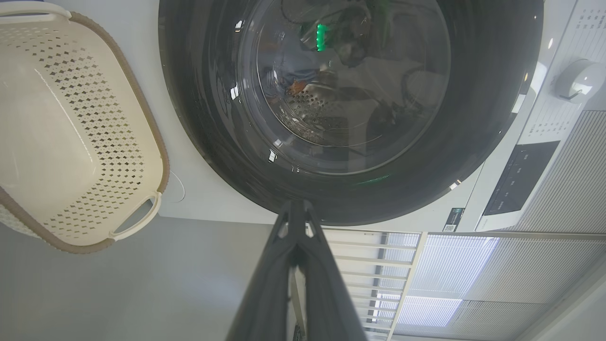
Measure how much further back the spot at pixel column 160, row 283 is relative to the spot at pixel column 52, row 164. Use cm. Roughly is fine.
24 cm.
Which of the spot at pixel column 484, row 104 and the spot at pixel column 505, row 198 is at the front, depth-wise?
The spot at pixel column 484, row 104.
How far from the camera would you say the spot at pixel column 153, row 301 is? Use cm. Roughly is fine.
57 cm.
